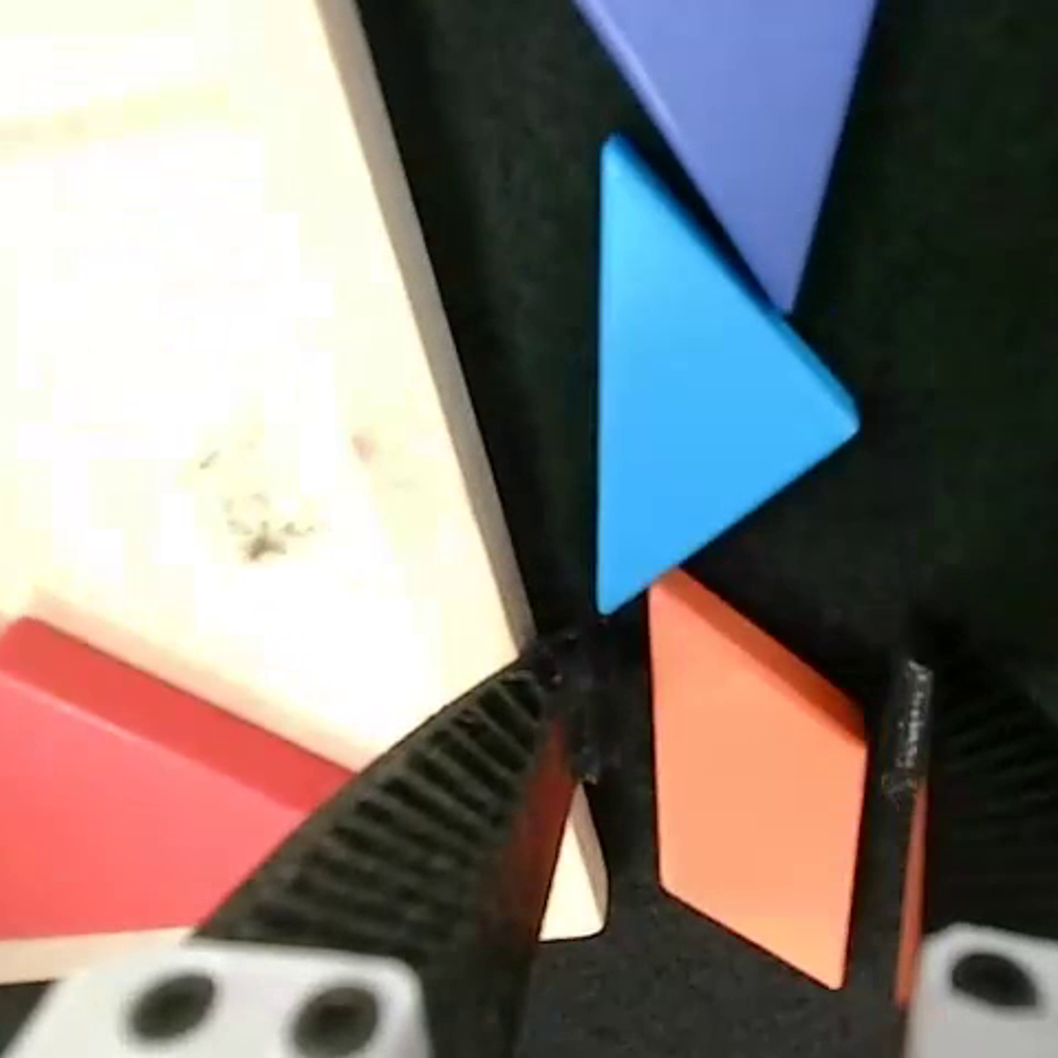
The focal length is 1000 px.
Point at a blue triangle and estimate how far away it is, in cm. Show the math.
Pixel: (688, 417)
Edges: (599, 374), (832, 376)
Apparent size = √((832 - 599)² + (376 - 374)²) = 233 px
Real size ≈ 2.2 cm
Distance = focal length × real size / apparent size = 1000 × 2.2 / 233 = 9.4 cm
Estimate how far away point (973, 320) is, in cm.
9.8
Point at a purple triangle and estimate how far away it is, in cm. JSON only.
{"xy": [743, 89], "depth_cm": 8.0}
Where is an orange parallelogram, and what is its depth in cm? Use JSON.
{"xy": [757, 814], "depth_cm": 12.6}
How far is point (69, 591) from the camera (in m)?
0.12
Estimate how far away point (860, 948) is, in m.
0.15
